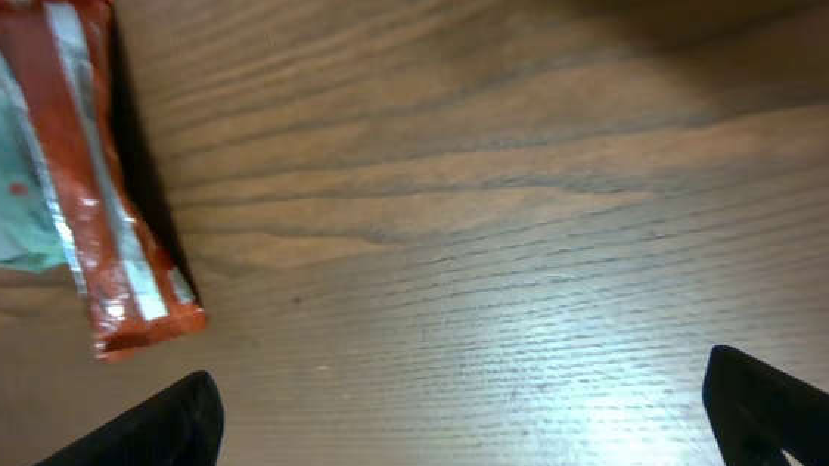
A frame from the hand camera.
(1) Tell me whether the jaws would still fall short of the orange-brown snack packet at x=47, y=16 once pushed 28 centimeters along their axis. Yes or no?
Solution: No.
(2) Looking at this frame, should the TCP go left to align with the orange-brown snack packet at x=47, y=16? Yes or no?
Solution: Yes.
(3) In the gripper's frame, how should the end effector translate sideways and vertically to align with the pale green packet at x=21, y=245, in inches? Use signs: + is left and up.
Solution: [8, -1]
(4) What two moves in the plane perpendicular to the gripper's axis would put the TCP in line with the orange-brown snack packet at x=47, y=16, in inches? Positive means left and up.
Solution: [7, 3]
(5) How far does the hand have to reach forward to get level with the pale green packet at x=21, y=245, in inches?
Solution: 5
